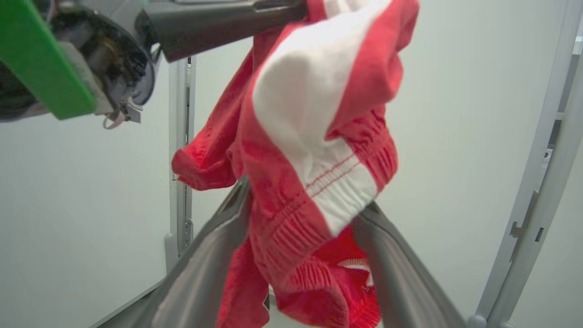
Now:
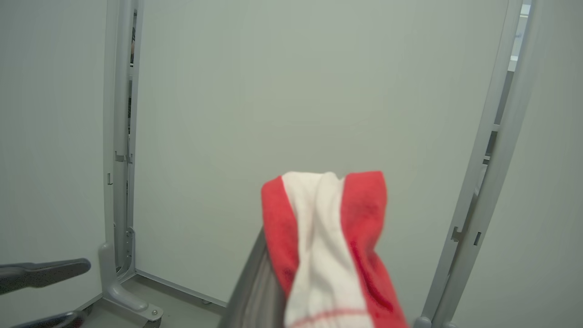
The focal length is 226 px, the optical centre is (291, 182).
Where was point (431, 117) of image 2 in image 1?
[487, 108]
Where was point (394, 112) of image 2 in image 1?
[446, 104]
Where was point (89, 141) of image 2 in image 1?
[158, 143]
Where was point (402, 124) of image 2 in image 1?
[455, 116]
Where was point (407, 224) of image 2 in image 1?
[461, 219]
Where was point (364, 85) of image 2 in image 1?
[413, 79]
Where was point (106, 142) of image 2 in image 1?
[171, 143]
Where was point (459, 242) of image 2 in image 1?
[519, 238]
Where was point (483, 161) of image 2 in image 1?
[545, 155]
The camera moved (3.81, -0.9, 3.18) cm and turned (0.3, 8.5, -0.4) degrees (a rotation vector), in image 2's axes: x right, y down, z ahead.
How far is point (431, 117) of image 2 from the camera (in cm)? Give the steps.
Same point in image 1: (487, 108)
Lens distortion: small
Corrected for the turn = (487, 108) rotated by (-0.3, -8.5, 0.4) degrees = (435, 118)
Parallax in x = 435 − 431 = 4 px, too small to triangulate
Depth by eye ≈ 53.9 cm
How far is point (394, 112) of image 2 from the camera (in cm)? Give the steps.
Same point in image 1: (446, 104)
Lens distortion: small
Corrected for the turn = (446, 104) rotated by (-0.3, -8.5, 0.4) degrees = (401, 113)
Parallax in x = 401 − 394 = 7 px, too small to triangulate
Depth by eye ≈ 55.5 cm
